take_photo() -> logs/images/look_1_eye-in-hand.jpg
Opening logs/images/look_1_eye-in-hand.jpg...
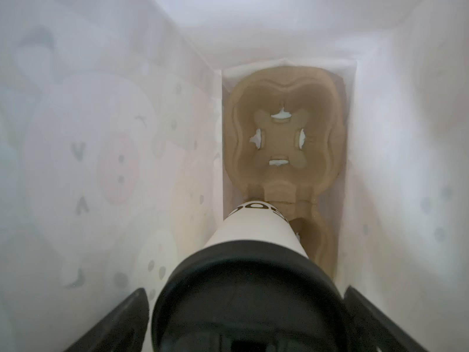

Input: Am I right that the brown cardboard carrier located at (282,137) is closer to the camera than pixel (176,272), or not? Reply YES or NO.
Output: NO.
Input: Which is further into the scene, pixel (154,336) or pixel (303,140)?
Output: Pixel (303,140).
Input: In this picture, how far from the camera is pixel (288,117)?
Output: Roughly 7.6 inches.
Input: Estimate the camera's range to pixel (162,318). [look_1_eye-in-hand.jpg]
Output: Roughly 3.0 inches.
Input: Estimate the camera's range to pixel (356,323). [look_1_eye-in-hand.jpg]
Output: Roughly 2.9 inches.
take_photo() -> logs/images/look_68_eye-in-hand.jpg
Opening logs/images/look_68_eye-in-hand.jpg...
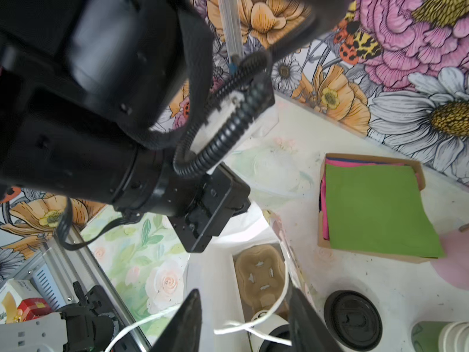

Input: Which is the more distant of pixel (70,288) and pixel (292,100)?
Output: Pixel (292,100).
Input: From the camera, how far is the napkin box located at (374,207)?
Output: Roughly 16.2 inches.
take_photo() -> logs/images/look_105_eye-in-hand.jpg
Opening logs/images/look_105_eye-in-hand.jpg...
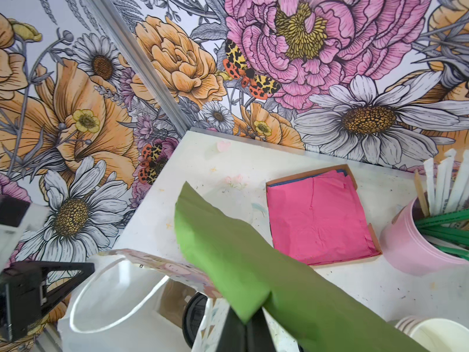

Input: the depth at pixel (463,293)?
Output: Roughly 13.1 inches.
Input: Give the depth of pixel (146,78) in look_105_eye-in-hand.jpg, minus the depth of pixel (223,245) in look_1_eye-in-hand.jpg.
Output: 23.0 inches.
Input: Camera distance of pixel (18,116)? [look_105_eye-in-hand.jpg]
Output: Roughly 18.0 inches.
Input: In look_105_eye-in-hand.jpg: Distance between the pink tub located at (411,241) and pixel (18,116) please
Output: Roughly 31.2 inches.
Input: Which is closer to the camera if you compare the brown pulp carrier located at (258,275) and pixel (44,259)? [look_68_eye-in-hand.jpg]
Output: The brown pulp carrier located at (258,275).
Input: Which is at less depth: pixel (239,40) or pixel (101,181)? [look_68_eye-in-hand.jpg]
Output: Pixel (101,181).
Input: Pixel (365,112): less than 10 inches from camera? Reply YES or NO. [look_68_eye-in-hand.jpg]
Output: NO.
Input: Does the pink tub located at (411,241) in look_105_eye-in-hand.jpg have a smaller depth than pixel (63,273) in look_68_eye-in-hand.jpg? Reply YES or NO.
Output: YES.
